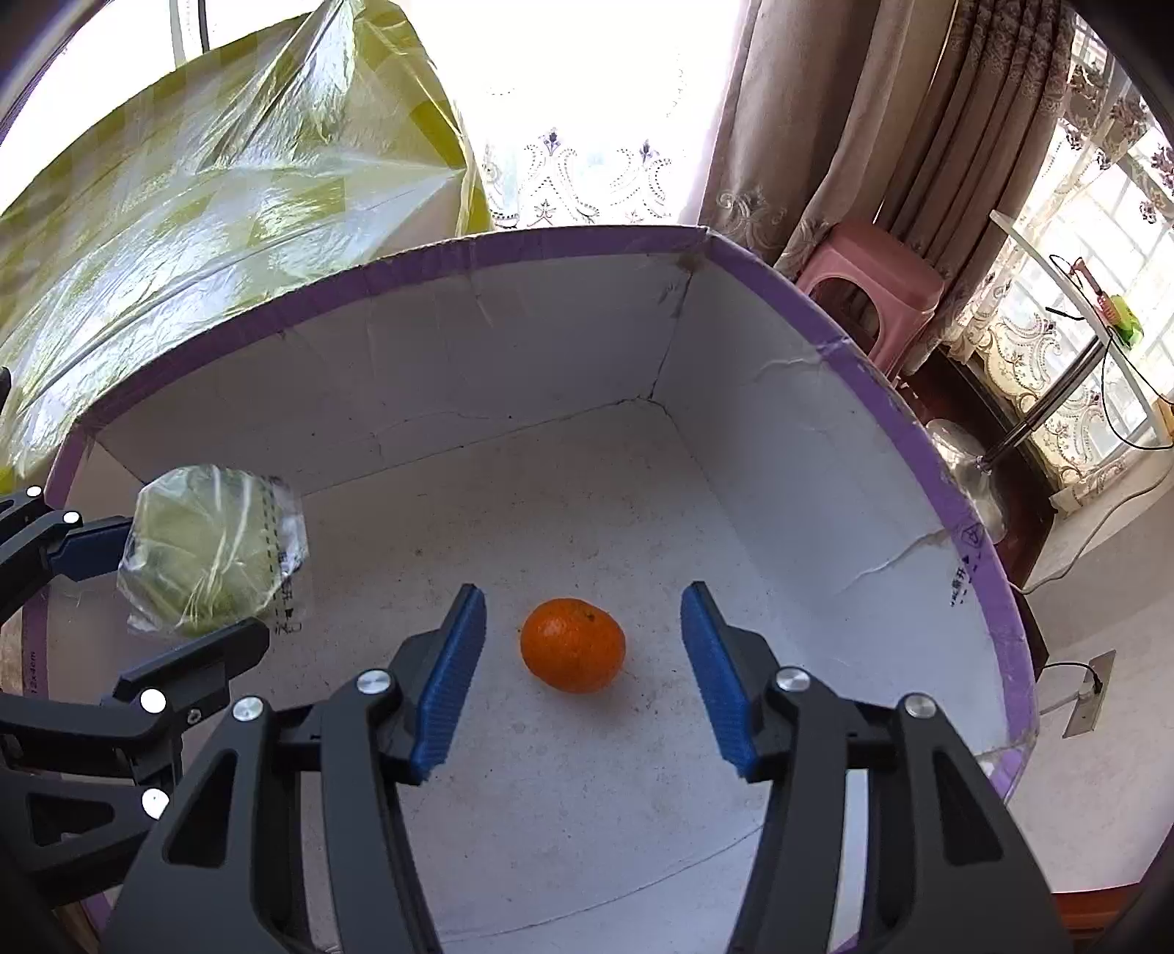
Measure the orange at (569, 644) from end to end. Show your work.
True size ~ 4.0 cm
Edges: (523, 621), (620, 670)
Size in pixels = sqrt((620 - 523)**2 + (670 - 621)**2) = 109 px
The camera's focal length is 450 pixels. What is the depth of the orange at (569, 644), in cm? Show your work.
Depth = focal length * true size / size in pixels = 450 * 4.0 / 109 = 16.5 cm
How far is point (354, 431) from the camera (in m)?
0.19
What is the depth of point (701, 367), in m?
0.21
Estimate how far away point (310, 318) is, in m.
0.14
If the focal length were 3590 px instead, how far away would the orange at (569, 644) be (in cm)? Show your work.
Depth = focal length * true size / size in pixels = 3590 * 4.0 / 109 = 131.7 cm
